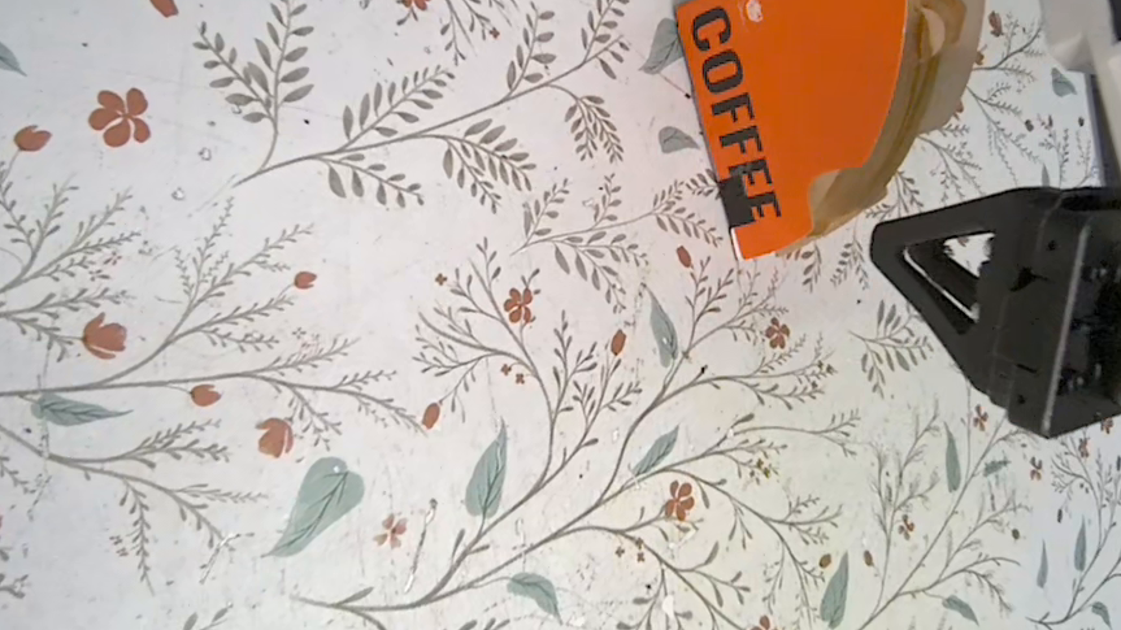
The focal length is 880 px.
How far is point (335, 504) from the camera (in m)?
0.284
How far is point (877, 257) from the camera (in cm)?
35.2
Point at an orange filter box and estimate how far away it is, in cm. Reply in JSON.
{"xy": [834, 42], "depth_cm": 34.1}
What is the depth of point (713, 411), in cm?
38.3
